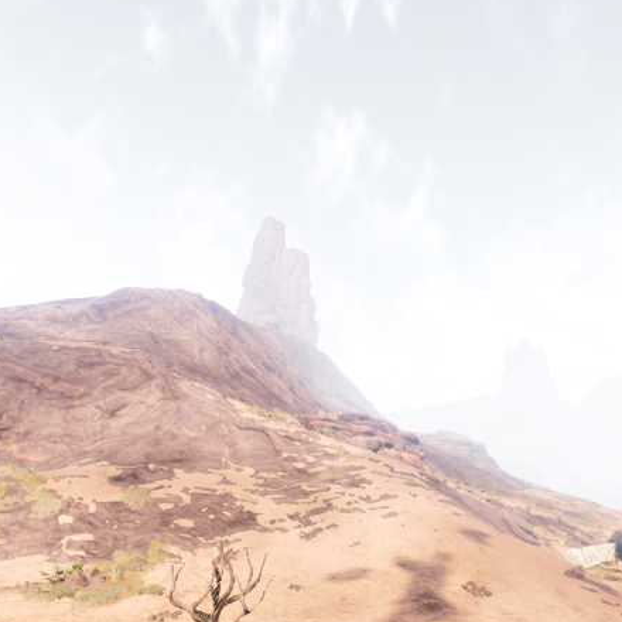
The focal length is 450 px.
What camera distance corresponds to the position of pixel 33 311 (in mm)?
39723

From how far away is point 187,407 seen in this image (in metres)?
24.7

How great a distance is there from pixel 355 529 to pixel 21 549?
9987 mm

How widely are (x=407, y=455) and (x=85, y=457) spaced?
2262 centimetres

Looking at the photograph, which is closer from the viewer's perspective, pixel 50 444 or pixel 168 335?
pixel 50 444

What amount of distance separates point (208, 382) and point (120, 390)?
34.4 ft

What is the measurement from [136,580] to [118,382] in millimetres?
15483

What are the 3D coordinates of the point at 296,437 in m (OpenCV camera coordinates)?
(-0.79, 6.99, 23.85)

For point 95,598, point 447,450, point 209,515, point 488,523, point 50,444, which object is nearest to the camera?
point 95,598

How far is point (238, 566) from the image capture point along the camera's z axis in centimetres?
1224

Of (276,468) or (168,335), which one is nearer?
(276,468)

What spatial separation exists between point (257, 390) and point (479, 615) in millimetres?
31365

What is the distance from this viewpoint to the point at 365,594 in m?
10.00

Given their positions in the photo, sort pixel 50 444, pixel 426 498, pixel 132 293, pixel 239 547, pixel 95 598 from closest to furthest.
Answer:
pixel 95 598 < pixel 239 547 < pixel 426 498 < pixel 50 444 < pixel 132 293

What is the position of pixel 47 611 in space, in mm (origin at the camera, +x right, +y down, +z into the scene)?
(-5418, 6215, 8840)

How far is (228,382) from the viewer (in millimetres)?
36511

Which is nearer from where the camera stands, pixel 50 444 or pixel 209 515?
pixel 209 515

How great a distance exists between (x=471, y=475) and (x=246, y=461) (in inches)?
1848

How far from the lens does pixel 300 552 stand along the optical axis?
12952 millimetres

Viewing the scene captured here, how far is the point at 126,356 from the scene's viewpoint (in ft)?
90.4

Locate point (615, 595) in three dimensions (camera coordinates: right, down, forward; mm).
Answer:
(9142, 8575, 12174)

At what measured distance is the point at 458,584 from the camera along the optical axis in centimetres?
1062

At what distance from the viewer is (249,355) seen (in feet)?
162
